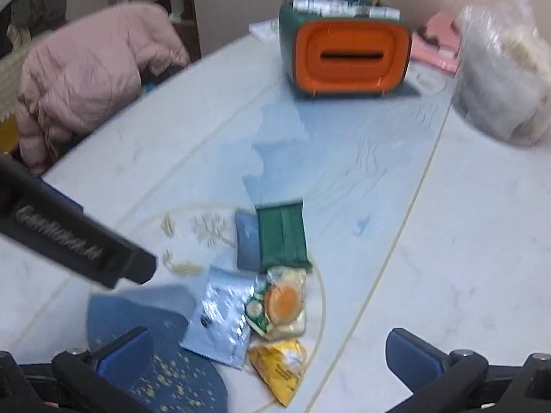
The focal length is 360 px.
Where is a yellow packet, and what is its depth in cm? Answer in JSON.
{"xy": [280, 364], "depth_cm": 26.6}
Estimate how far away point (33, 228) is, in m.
0.09
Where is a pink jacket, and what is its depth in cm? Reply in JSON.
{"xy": [94, 67], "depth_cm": 81.8}
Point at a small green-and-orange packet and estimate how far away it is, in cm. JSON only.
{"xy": [282, 302], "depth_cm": 31.0}
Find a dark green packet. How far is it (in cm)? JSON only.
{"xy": [282, 230], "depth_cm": 37.9}
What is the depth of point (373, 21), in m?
0.43
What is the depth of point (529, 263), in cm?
35.8
